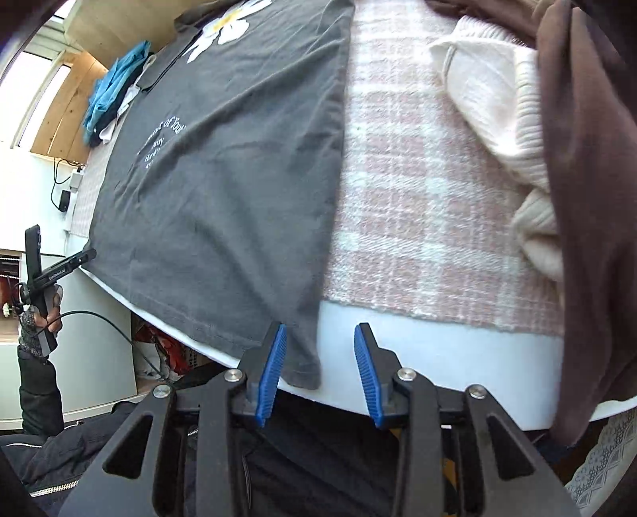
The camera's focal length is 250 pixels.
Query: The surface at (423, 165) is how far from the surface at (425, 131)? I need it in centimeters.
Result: ~3.0 centimeters
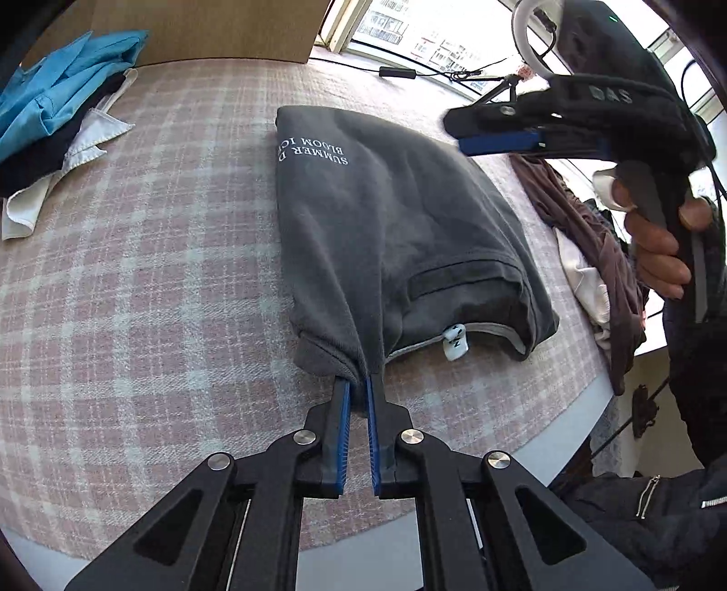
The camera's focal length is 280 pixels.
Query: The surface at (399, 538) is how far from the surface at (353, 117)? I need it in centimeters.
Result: ~32.6 centimeters
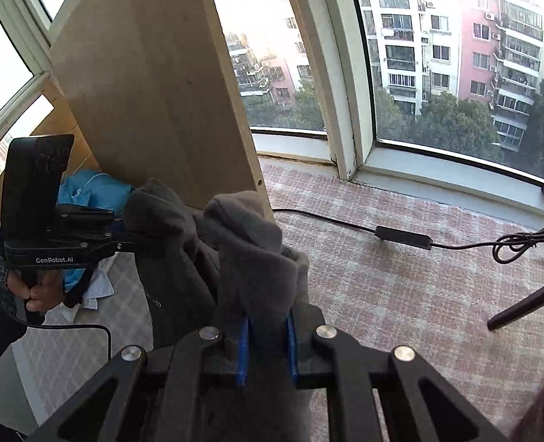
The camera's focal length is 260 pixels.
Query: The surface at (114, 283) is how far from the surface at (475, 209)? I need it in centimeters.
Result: ~57.6 centimeters
